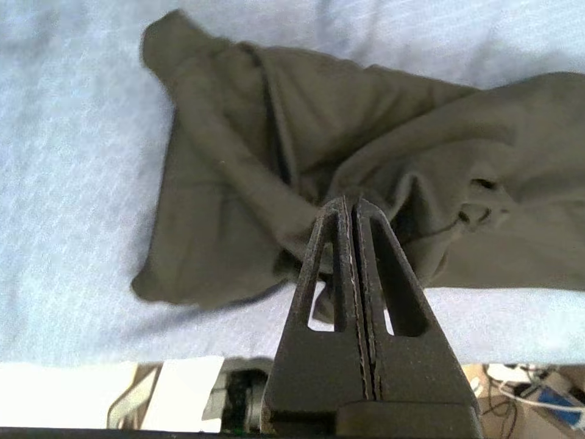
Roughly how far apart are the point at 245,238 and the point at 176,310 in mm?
77

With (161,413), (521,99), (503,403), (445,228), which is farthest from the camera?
(503,403)

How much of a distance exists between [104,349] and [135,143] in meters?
0.129

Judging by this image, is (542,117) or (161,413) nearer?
(542,117)

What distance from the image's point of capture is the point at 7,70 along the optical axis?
7.38 inches

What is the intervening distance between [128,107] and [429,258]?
16.5 cm

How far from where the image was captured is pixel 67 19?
0.184 meters

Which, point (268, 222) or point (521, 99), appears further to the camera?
point (521, 99)

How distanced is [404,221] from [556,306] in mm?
285

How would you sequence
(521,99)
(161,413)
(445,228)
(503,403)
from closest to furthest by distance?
(445,228), (521,99), (161,413), (503,403)

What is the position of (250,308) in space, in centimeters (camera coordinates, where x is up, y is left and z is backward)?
(-5.9, 2.8, -26.2)

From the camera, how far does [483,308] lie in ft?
1.133

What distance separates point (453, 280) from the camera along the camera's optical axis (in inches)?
11.85

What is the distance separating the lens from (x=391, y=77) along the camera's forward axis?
0.723 ft

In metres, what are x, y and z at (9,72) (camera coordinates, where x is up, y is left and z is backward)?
(0.067, 0.129, -0.188)

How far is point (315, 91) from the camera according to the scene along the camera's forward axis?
198 mm

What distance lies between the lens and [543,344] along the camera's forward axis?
1.294ft

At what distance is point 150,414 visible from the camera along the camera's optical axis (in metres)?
0.579

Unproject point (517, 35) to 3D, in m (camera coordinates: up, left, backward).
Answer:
(0.131, -0.160, -0.272)

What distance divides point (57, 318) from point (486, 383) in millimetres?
1182

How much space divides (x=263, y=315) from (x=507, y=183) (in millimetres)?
198

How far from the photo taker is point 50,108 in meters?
0.193

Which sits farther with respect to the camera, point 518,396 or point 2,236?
point 518,396
